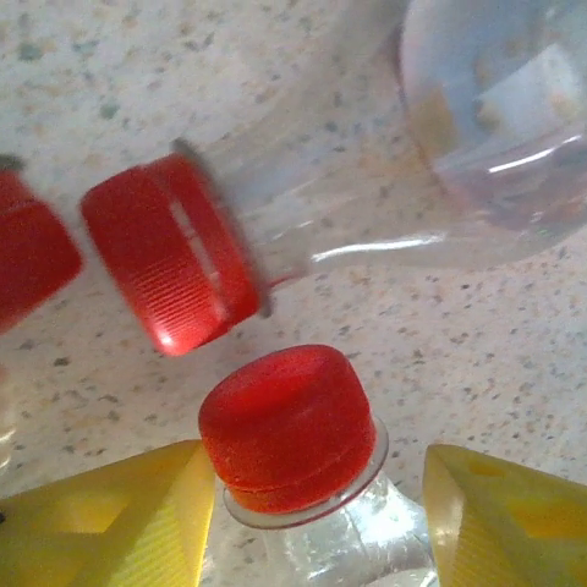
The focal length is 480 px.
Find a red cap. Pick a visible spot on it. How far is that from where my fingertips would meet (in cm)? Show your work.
Where the fingertips would meet: pixel (317, 467), depth ≈ 9.3 cm
Red cap: pixel (287, 428), depth ≈ 8.6 cm
Ahead = object depth - fingertip depth = 8.6 - 9.3 = -0.7 cm
Right of the fingertips ≈ -0.5 cm
Down from the fingertips ≈ -1.0 cm
Distance = sqrt(ahead^2 + right^2 + down^2) = sqrt((-0.7)^2 + (-0.5)^2 + (-1.0)^2) = 1.3 cm
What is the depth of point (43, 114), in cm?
9.6
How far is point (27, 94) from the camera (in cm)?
9.4
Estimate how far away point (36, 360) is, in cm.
10.0
